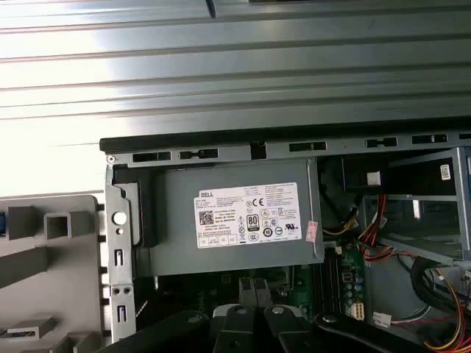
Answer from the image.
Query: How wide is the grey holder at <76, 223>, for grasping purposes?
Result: 2.9 cm.
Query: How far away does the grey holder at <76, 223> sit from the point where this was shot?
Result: 33.5 cm.
